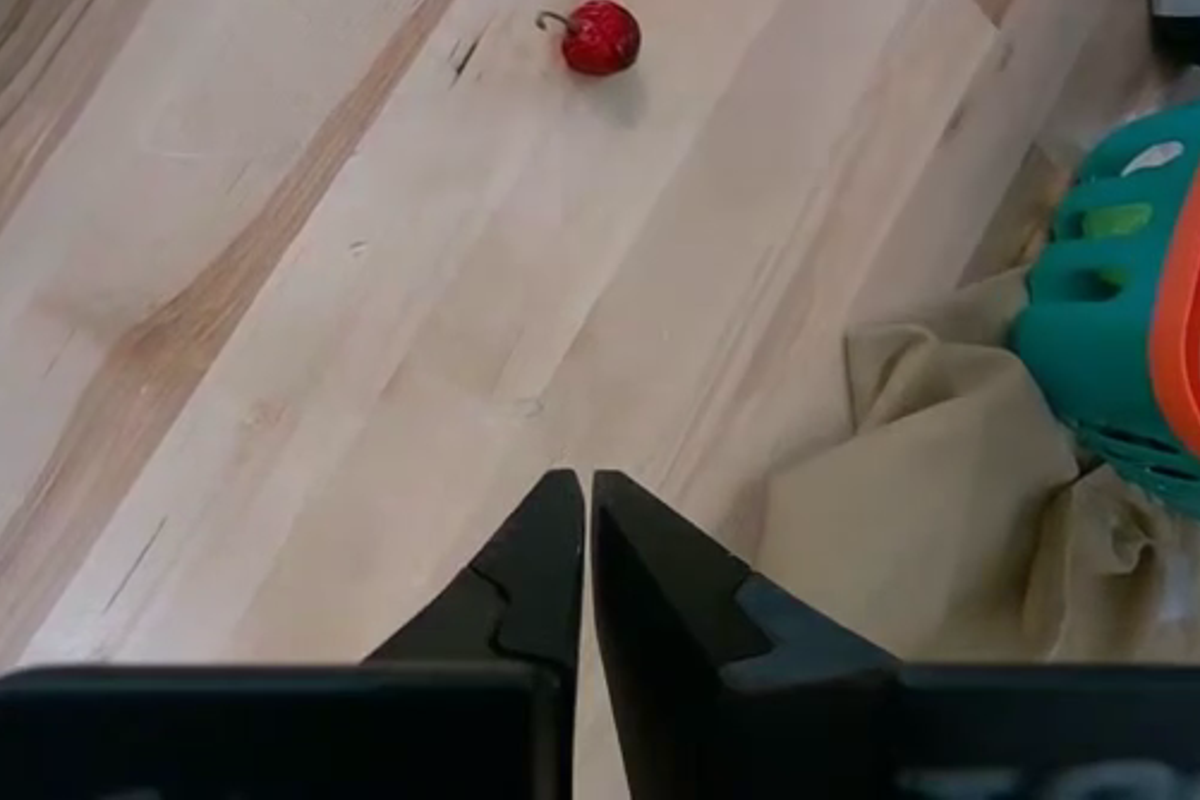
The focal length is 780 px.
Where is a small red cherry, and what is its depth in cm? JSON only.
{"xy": [600, 46], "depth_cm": 22.6}
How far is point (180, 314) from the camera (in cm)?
20.2
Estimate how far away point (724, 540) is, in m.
0.279
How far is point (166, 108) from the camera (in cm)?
19.5
